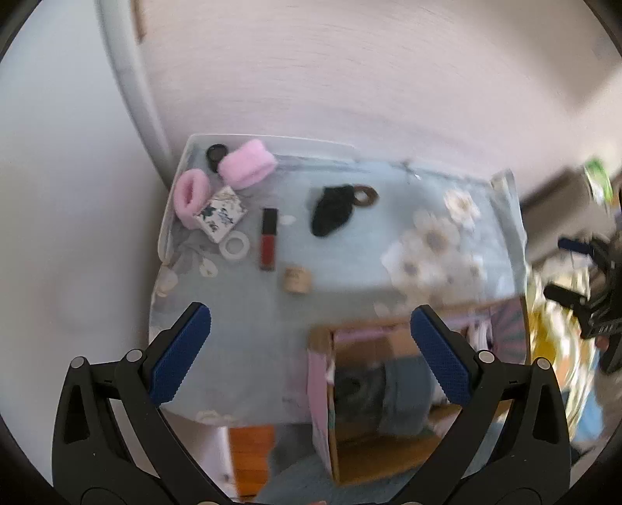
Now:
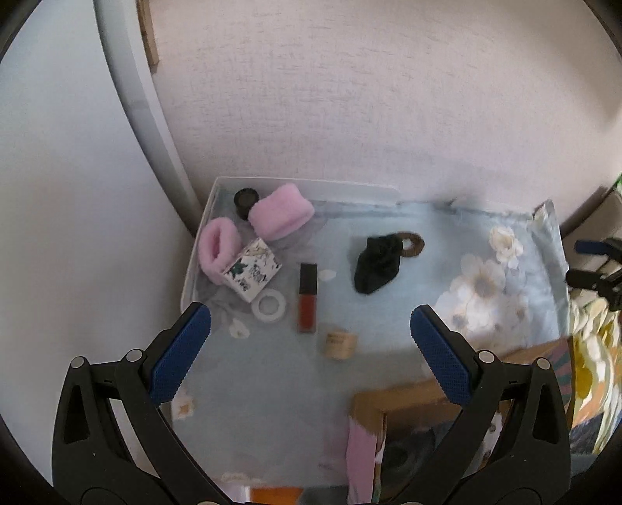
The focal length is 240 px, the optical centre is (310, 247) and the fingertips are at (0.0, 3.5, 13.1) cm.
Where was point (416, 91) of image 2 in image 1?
[374, 62]
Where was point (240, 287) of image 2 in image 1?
[210, 228]
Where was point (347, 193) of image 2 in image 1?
[308, 149]
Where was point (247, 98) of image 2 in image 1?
[222, 64]
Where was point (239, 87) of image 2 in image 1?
[215, 55]
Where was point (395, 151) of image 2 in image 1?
[353, 114]
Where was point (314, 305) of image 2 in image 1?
[274, 245]
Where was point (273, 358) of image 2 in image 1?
[238, 293]
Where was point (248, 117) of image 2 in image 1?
[221, 81]
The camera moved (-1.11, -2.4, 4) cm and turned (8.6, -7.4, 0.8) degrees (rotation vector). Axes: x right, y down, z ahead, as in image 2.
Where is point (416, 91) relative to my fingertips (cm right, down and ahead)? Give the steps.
Match in image 1: (374, 62)
Lens distortion: too large to triangulate
Estimated depth ≈ 21.3 cm
Right of the camera ≈ 12.2 cm
Down from the camera ≈ -17.8 cm
Offset = (right, down, depth) − fingertips = (12.2, -17.8, 21.3) − (0.0, 3.5, 13.1) = (12.2, -21.3, 8.2) cm
Would closing now pinch that exact spot? no
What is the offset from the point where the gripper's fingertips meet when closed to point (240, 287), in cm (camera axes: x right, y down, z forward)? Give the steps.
Match in image 1: (210, 228)
Lens distortion: too large to triangulate
Estimated depth ≈ 26.9 cm
Right of the camera ≈ -8.1 cm
Down from the camera ≈ 4.7 cm
Offset = (right, down, depth) − fingertips = (-8.1, 4.7, 26.9) − (0.0, 3.5, 13.1) = (-8.1, 1.2, 13.8) cm
Would closing now pinch that exact spot? no
